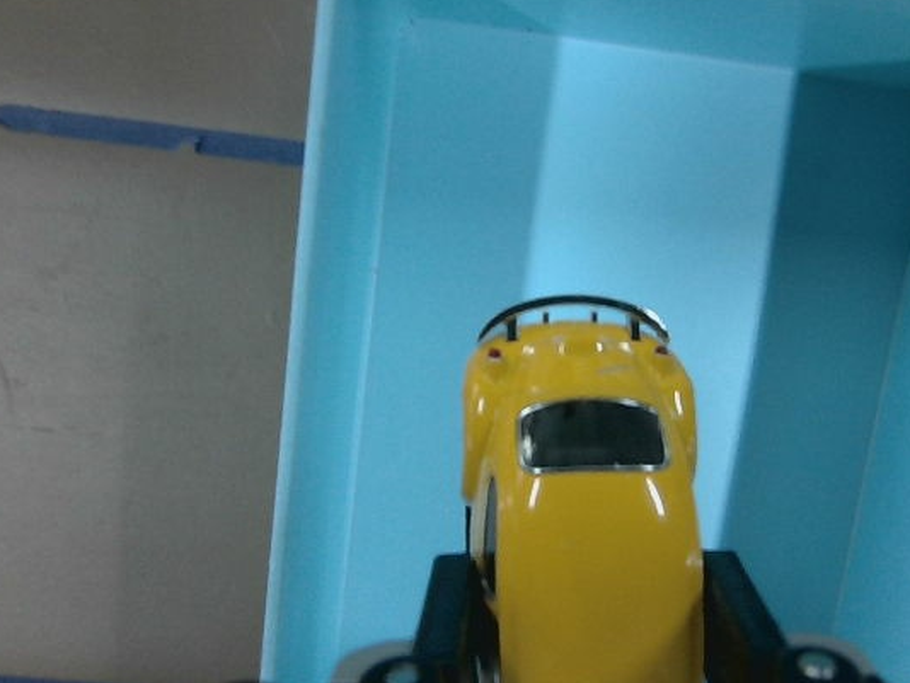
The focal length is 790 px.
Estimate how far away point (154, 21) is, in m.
0.297
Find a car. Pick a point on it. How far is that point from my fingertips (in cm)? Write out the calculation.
Where the fingertips would meet: pixel (585, 605), depth ≈ 16.0 cm
Car: pixel (580, 401), depth ≈ 15.3 cm
Ahead = object depth − fingertip depth = 15.3 − 16.0 = -0.7 cm
Right of the fingertips ≈ -0.1 cm
Down from the fingertips ≈ -4.2 cm
Total distance = √(ahead² + right² + down²) = √((-0.7)² + (-0.1)² + (-4.2)²) = 4.3 cm
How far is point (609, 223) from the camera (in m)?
0.321
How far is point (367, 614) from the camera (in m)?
0.341
